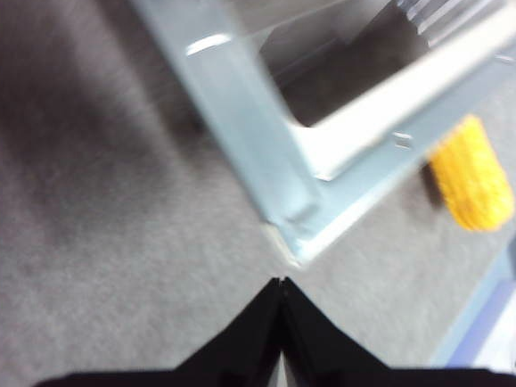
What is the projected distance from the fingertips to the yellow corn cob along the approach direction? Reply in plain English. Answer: It's 175 millimetres.
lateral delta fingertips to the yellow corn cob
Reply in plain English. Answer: Probably 133 millimetres right.
